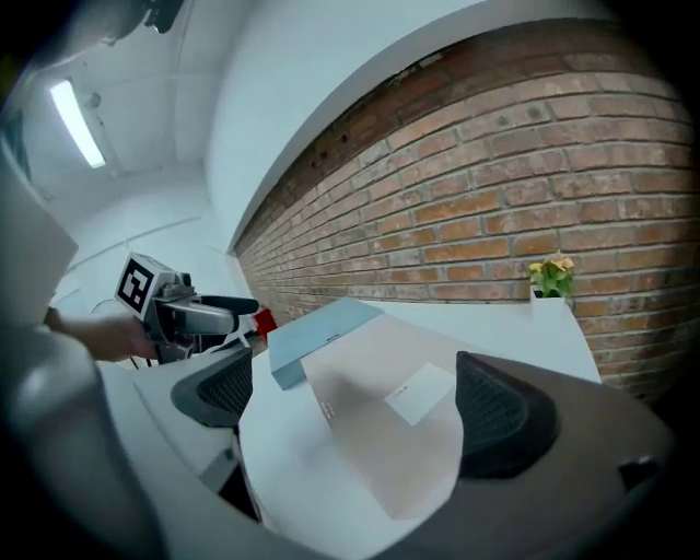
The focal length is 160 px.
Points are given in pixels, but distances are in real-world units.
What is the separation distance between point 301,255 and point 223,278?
2.140 metres

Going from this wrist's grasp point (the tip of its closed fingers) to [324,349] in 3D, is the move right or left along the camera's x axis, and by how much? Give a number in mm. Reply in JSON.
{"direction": "left", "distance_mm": 52}

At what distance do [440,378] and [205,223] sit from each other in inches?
123.94

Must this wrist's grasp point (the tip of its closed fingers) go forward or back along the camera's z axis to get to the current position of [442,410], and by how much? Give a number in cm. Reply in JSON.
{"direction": "forward", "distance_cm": 3.8}

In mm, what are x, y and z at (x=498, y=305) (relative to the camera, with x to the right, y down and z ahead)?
(399, 83, 356)

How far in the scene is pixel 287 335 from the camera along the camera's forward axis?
460mm

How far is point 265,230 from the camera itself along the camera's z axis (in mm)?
1172

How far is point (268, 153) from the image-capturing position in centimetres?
57.6

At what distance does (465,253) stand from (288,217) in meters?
0.881

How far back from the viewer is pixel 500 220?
30.2cm

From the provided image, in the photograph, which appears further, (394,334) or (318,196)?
(318,196)

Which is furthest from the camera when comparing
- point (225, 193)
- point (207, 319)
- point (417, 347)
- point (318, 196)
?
point (225, 193)

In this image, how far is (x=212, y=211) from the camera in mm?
2063

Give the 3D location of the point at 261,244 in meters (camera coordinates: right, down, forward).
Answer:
(-0.769, -0.264, 1.319)

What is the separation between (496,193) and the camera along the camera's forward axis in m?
0.287

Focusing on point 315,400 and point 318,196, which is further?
point 318,196

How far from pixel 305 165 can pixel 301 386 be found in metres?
0.826

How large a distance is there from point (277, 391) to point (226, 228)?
1.881 m

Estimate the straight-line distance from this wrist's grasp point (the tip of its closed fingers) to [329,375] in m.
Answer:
0.200

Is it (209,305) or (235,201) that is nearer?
(209,305)

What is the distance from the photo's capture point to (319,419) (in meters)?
0.234

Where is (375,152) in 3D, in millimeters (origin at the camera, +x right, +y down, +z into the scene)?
(78, -382, 443)

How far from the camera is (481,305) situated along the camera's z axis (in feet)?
1.275

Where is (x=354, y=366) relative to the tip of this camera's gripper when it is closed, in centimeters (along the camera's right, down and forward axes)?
(1.4, 10.8, 16.1)

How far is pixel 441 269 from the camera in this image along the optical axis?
449 millimetres

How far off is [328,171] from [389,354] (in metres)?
0.655

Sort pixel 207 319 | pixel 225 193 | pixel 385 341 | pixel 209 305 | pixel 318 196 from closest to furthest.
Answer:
pixel 207 319
pixel 209 305
pixel 385 341
pixel 318 196
pixel 225 193
